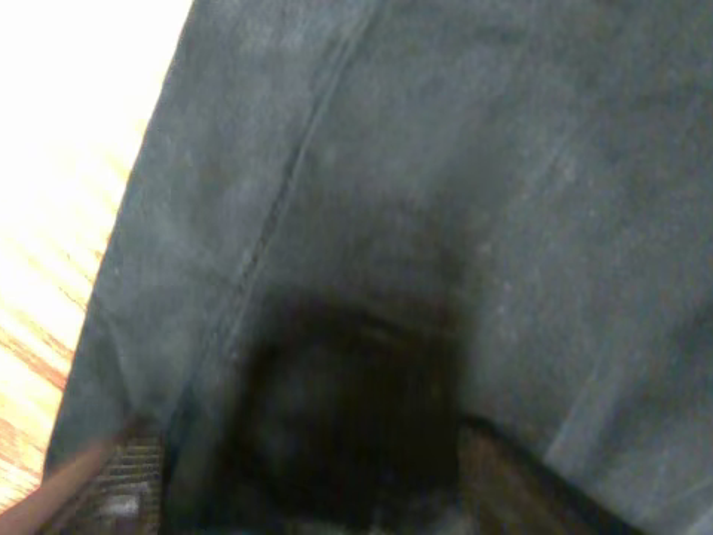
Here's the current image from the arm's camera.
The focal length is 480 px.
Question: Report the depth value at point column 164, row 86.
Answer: 0.086 meters.

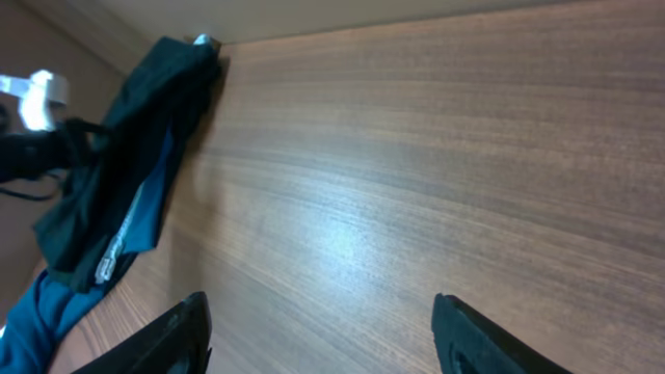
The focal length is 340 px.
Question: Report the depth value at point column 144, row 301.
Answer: 0.504 meters.

